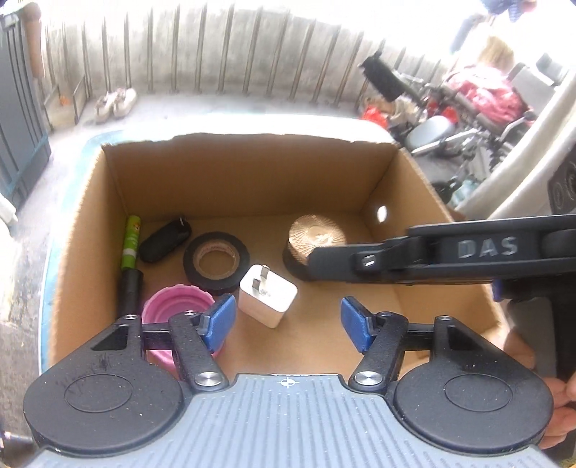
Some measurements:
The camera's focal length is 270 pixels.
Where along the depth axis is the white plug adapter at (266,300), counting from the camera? 19.9 cm
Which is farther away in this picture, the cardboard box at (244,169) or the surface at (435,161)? the surface at (435,161)
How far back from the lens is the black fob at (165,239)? 25.6 cm
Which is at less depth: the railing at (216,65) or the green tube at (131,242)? the green tube
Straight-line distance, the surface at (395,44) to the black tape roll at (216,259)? 163.3 cm
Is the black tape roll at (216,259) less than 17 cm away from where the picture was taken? nope
